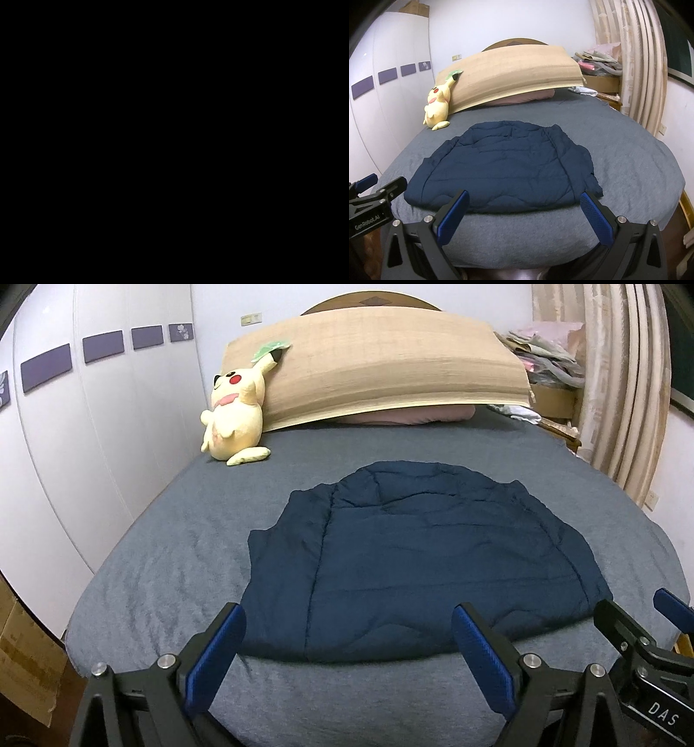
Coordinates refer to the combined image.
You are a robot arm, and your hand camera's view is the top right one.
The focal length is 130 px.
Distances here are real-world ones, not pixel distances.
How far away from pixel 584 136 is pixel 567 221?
331mm

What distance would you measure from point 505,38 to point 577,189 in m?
1.97

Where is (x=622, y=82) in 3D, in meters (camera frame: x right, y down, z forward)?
(1.160, -0.792, 1.044)

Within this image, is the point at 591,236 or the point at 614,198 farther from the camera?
the point at 614,198

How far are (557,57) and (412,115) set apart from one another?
5.629 feet

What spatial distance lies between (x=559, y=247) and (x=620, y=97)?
166.4 centimetres

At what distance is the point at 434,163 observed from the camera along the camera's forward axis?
32.1 centimetres

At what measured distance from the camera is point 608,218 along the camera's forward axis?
0.209 feet

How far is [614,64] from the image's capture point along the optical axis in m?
1.03

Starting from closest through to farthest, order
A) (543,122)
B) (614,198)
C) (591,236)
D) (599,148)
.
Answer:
(591,236)
(614,198)
(599,148)
(543,122)

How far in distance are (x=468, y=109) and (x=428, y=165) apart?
0.66 metres

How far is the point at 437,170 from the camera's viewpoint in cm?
29.7

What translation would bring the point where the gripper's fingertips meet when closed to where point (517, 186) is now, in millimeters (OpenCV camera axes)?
(-12, 36, 131)

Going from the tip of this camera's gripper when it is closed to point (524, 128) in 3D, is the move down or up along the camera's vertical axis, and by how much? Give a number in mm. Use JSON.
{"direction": "up", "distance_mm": 110}

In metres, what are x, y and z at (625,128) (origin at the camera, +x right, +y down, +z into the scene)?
(0.500, -0.107, 0.492)

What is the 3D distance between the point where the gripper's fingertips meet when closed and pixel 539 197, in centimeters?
12.1

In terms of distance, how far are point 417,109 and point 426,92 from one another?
0.31 m

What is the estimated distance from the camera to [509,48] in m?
0.77

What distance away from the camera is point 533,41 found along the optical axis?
1.33 metres

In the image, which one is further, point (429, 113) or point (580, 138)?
point (429, 113)

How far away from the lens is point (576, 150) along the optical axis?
0.33 m

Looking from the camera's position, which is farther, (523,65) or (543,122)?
(523,65)

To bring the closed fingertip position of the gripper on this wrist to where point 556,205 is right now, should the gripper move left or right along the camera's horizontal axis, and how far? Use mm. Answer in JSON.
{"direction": "right", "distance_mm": 63}

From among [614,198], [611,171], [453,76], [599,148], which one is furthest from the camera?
[453,76]

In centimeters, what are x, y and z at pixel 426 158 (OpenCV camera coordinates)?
(-30.9, 2.7, 34.0)

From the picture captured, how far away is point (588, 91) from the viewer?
1.01 m

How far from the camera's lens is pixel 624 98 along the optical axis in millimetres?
1083
